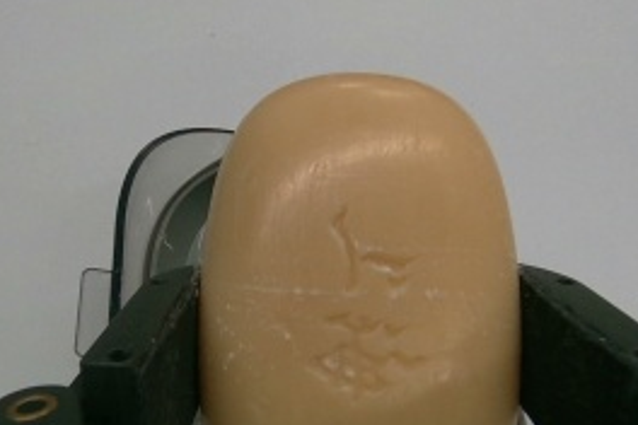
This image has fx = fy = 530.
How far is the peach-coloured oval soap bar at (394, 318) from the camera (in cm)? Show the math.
Real size ≈ 5.5 cm
Edge pixels: (201, 318), (518, 318)
Size in pixels = 518 - 201 = 317 px
Distance = focal length * real size / size in pixels = 530 * 5.5 / 317 = 9.2 cm
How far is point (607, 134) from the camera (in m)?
0.214
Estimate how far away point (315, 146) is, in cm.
9.0
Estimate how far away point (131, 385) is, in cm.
6.7
